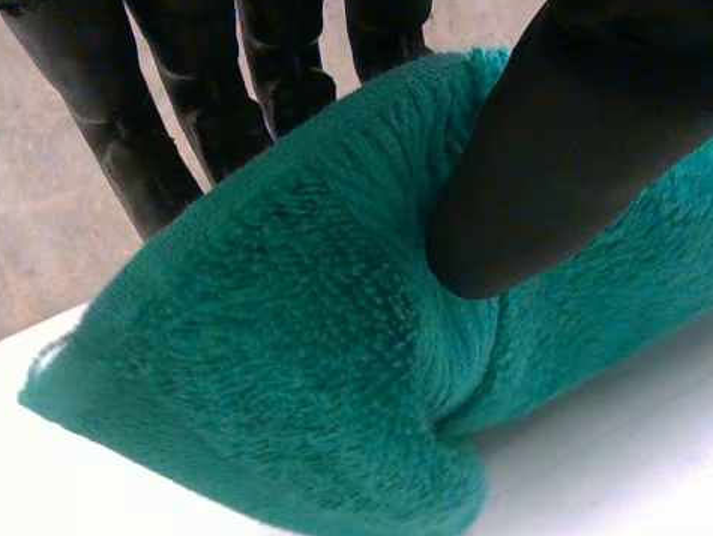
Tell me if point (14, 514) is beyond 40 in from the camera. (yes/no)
no
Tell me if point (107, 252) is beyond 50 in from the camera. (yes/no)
no
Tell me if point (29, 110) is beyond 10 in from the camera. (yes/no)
yes
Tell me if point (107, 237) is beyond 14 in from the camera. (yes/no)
yes
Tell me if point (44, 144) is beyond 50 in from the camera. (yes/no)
no
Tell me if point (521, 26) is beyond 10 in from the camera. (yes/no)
yes
